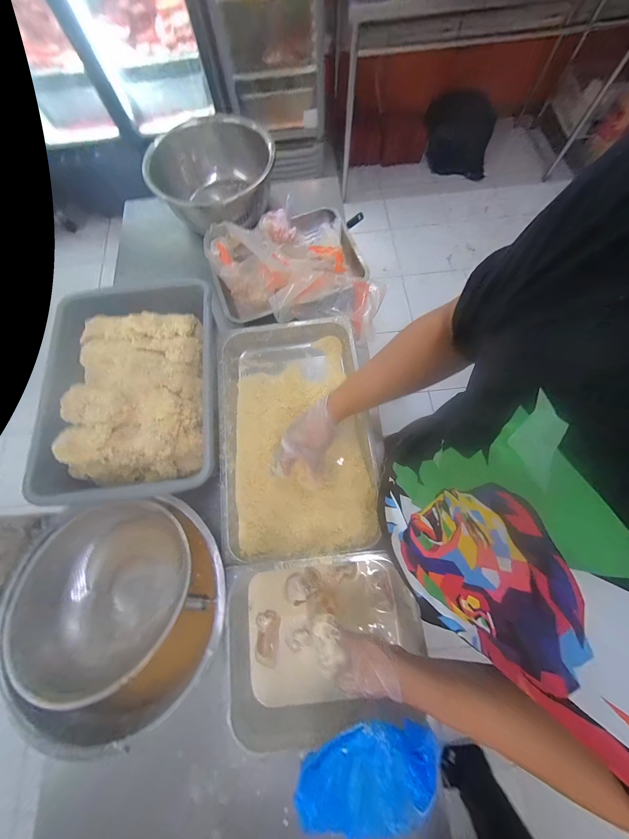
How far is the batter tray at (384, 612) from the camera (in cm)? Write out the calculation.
Edge pixels: (228, 653), (426, 653)
Real size ≈ 34.6 cm
Size in the image = 426 − 228 = 198 px
Focal length ≈ 270 px
Distance from the camera = focal length × real size ÷ size in the image = 270 × 34.6 ÷ 198 = 47.2 cm
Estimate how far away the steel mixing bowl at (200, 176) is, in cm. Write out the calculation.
Edge pixels: (141, 171), (272, 171)
Real size ≈ 38.0 cm
Size in the image = 272 − 141 = 131 px
Distance from the camera = focal length × real size ÷ size in the image = 270 × 38.0 ÷ 131 = 78.3 cm
